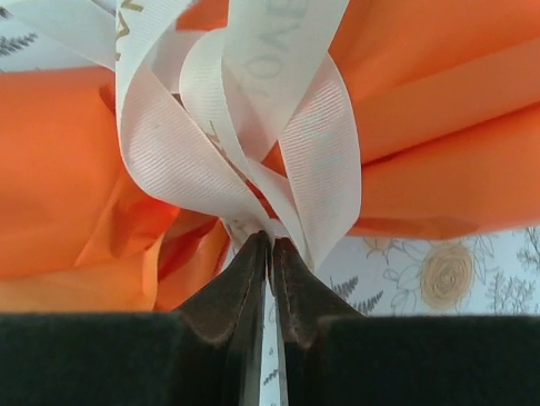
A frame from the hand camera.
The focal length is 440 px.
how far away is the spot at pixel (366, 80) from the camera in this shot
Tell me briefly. It's roughly 13.0 cm from the lens.
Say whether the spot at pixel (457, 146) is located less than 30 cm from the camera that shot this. yes
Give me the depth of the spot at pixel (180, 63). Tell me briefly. The depth is 12.5 cm.
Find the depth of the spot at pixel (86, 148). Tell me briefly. Around 13.1 cm.
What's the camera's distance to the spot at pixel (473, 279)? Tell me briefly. 26.2 cm, roughly.
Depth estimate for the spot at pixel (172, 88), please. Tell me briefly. Its depth is about 12.5 cm.
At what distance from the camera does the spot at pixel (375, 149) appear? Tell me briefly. About 13.6 cm.
